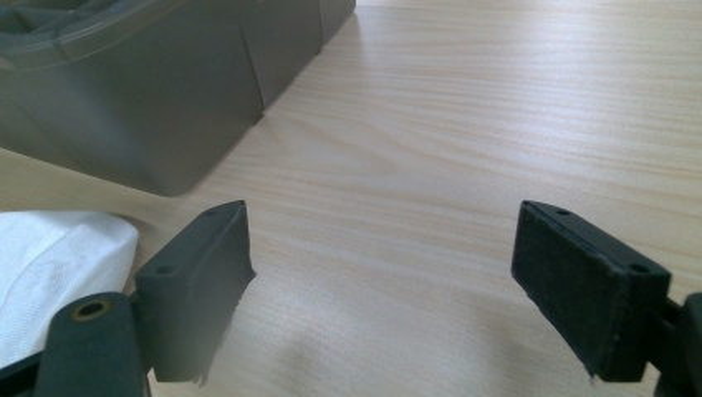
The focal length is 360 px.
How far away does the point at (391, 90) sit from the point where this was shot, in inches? 8.0
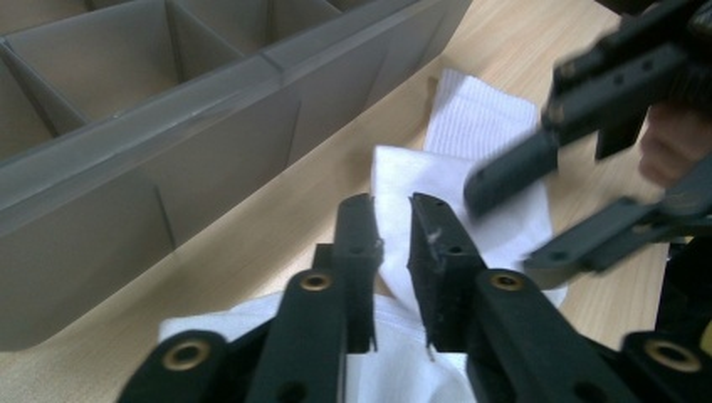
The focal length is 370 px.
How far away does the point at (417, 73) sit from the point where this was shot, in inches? 9.7
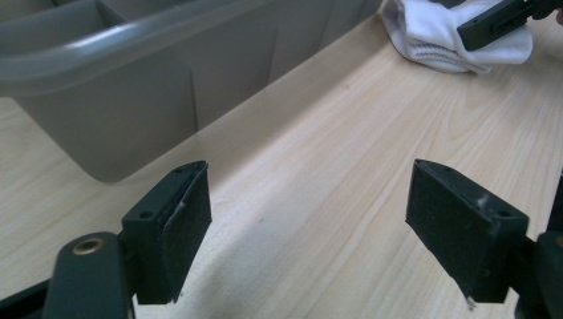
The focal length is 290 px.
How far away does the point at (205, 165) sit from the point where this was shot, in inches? 3.8
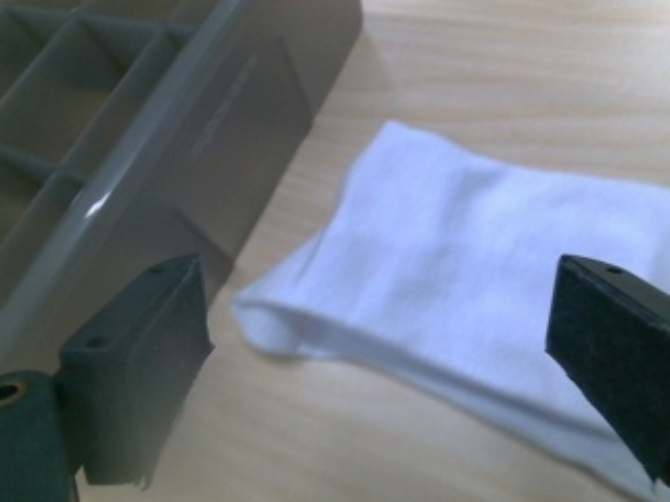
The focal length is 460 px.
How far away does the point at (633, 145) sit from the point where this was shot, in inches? 6.4
